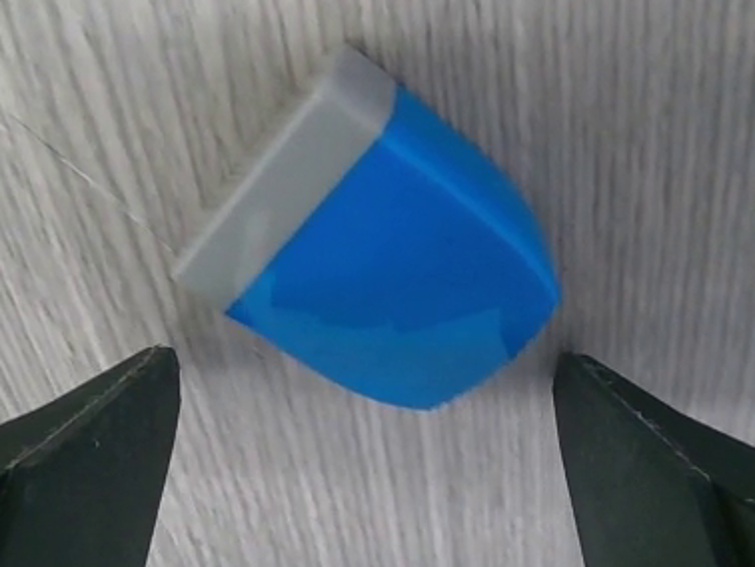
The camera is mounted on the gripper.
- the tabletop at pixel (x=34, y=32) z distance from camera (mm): 124
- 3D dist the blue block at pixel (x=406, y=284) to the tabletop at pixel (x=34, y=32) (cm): 7.2
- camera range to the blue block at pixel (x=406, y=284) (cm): 12.2
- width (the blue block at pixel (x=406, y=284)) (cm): 5.2
